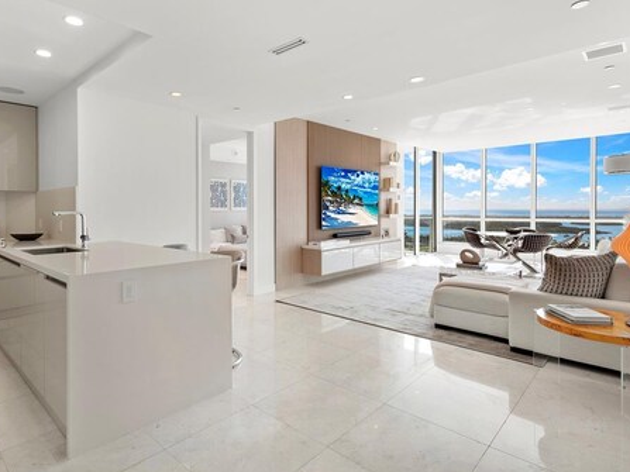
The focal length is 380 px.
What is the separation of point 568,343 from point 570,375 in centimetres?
27

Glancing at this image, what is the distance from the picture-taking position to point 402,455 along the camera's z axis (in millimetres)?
1944

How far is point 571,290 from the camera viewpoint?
3.32 metres

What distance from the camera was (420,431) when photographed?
2174mm

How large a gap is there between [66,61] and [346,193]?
5009 millimetres

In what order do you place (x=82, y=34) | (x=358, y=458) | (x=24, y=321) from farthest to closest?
(x=82, y=34)
(x=24, y=321)
(x=358, y=458)

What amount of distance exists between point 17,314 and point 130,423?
1.29 metres

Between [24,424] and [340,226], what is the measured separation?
18.8ft

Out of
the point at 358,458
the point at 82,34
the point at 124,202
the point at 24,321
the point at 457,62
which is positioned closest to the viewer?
the point at 358,458

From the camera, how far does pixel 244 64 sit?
3.23 metres

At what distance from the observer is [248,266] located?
559cm

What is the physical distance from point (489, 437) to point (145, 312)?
201cm

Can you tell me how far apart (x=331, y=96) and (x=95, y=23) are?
236 cm

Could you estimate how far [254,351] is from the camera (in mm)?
3328

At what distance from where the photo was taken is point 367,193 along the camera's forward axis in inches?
312

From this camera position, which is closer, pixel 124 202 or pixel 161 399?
pixel 161 399

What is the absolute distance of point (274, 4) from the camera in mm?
2311

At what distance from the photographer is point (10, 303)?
2659mm

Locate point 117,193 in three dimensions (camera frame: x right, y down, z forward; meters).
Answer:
(-2.16, -0.46, 3.98)

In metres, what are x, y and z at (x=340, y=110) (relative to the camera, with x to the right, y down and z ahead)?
(0.35, -1.92, 5.99)

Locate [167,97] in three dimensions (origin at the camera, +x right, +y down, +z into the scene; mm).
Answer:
(-1629, -1502, 4054)

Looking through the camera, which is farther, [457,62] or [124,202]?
[124,202]
